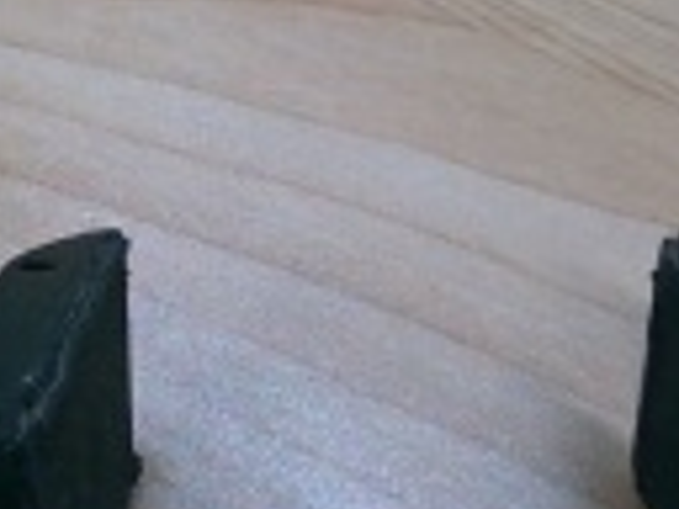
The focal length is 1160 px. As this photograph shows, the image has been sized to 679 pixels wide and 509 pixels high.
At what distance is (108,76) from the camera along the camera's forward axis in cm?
13.8

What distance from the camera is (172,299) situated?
11.8cm

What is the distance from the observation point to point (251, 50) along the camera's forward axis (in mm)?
142

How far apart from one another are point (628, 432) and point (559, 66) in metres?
0.051

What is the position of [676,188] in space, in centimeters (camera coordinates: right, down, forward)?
(3.8, -0.7, 13.1)

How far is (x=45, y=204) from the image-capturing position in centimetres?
12.6

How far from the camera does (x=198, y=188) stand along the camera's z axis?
12.8cm

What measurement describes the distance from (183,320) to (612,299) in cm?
4.4

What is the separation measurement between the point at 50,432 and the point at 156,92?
73mm

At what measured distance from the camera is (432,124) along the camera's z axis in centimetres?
13.6

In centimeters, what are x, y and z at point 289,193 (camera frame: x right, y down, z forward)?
(-0.6, -0.7, 12.8)

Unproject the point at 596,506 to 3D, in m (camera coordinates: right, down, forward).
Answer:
(0.024, 0.023, 0.106)

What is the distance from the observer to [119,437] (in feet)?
0.319

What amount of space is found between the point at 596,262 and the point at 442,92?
29 mm

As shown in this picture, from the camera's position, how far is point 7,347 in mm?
76

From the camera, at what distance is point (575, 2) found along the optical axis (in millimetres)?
150
